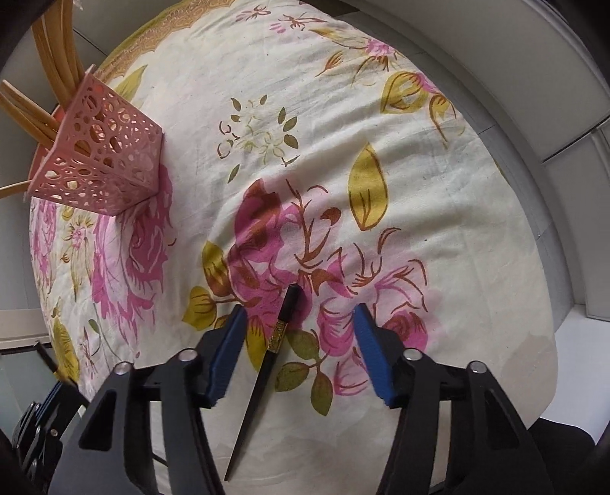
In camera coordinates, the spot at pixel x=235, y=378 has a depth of 13.5 cm.
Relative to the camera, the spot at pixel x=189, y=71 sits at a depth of 16.7 cm.
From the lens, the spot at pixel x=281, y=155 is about 13.9 cm away.
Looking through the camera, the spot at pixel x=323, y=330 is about 12.7 cm away.
